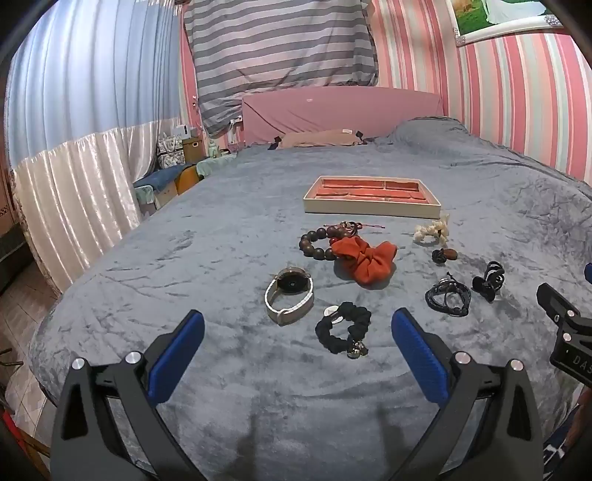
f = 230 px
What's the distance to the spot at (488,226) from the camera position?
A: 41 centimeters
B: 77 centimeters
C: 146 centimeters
A

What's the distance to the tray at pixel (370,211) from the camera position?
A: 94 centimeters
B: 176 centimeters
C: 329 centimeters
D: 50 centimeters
D

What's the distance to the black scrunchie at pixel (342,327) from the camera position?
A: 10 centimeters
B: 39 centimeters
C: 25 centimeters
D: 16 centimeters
C

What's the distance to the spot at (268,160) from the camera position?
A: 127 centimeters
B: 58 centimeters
A

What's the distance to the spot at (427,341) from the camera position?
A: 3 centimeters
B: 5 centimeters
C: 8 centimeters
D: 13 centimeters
C

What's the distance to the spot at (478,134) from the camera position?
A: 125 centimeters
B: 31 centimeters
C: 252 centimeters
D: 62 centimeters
A

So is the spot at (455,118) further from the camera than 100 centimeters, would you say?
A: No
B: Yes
B

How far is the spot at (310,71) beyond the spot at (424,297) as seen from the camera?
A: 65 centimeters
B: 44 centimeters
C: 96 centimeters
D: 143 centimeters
D

